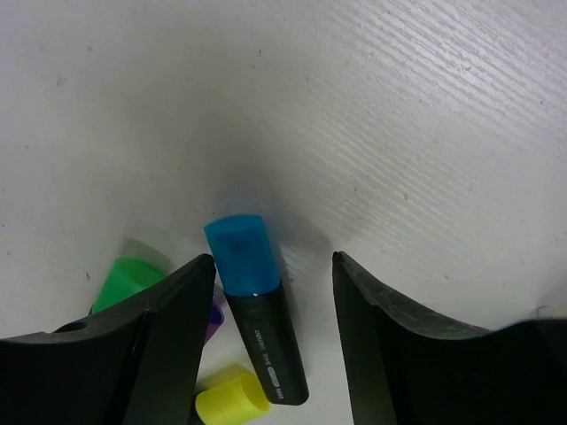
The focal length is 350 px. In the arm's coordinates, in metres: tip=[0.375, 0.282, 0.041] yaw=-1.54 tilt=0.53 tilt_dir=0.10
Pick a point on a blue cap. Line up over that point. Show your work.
Blue cap: at (236, 238)
Going straight down, the gripper lands at: (272, 260)
Error right in the image: about -0.014 m
Error up in the image: about 0.013 m
Image right, in the arm's axes = (cos(yaw), sin(yaw)) = (cos(-1.54), sin(-1.54)) = (0.031, -1.000)
Image up, in the arm's axes = (-sin(yaw), cos(yaw)) = (1.000, 0.031)
Move = error right * image right + error up * image up = -0.014 * (0.031, -1.000) + 0.013 * (1.000, 0.031) = (0.013, 0.014) m
New position = tip + move = (0.375, 0.282) + (0.013, 0.014) = (0.388, 0.296) m
Distance to move = sqrt(0.013^2 + 0.014^2) = 0.019 m
Lined up before the move (within 0.02 m)? 0.019 < 0.02, so yes
